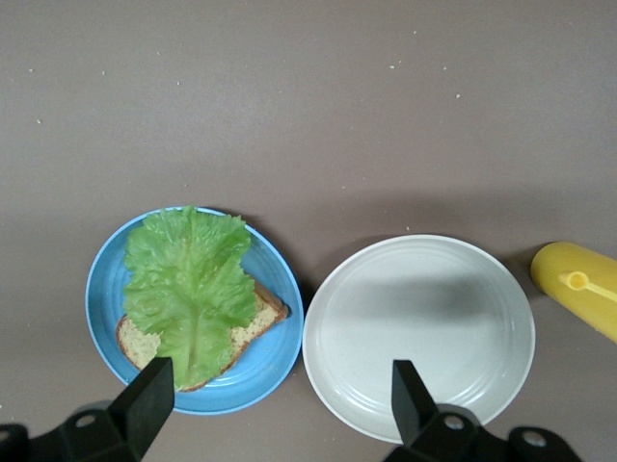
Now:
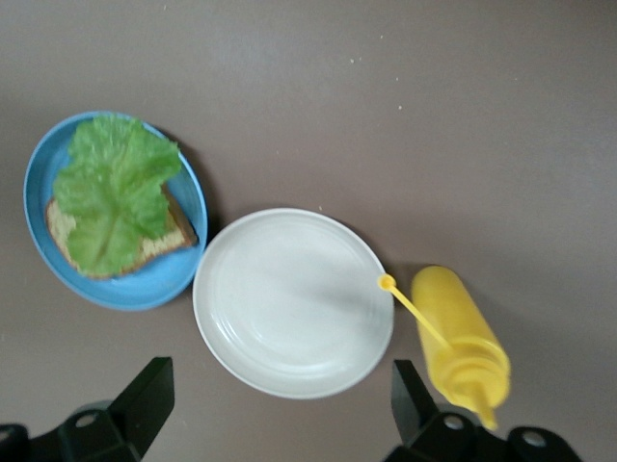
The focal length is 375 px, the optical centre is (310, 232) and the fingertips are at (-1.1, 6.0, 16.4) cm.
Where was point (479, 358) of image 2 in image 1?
out of view
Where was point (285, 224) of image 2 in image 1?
[377, 259]
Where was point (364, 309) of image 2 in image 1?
[491, 316]
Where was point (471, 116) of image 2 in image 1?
[536, 78]
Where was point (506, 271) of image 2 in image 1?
out of view
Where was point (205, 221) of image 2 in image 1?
[295, 286]
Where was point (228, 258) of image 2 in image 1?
[329, 317]
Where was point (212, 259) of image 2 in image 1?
[314, 324]
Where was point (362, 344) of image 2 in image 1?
[501, 352]
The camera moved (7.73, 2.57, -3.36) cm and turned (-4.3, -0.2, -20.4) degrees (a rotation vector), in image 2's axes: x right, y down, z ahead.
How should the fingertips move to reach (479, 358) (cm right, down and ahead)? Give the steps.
Same point in image 1: out of view, so can't triangulate
Depth by eye: about 21.5 cm
Right of the camera = (x - centre x) * depth / focal length = (479 - 310) * 21.5 / 375 = 9.7 cm
Down from the camera = (y - centre y) * depth / focal length = (358 - 232) * 21.5 / 375 = 7.2 cm
Offset = (right, down, depth) - fingertips = (9.7, 7.2, 21.5) - (-1.1, 6.0, 16.4) = (10.8, 1.2, 5.1) cm
If I closed now, would that point be between the fingertips? no
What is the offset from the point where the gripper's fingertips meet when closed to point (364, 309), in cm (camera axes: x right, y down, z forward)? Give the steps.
Same point in image 1: (491, 316)
Lens distortion: small
Corrected for the turn = (491, 316) rotated by (4.3, 0.2, 20.4) degrees = (454, 344)
Shift in x = 454 - 364 = 90 px
Pixels from centre = 454 - 310 = 144 px
Depth = (focal length * move right - pixels from centre * move ahead) / shift = (375 * 7.73 - 144 * (-3.36)) / 90 = (2898.75 - (-483.84)) / 90 = 3382.59 / 90 = 37.6 cm
Right of the camera = (x - centre x) * depth / focal length = (364 - 310) * 37.6 / 375 = 5.4 cm
Down from the camera = (y - centre y) * depth / focal length = (309 - 232) * 37.6 / 375 = 7.7 cm
Offset = (right, down, depth) - fingertips = (5.4, 7.7, 37.6) - (-1.1, 6.0, 16.4) = (6.5, 1.7, 21.2) cm
If I closed now, would that point be between the fingertips? no
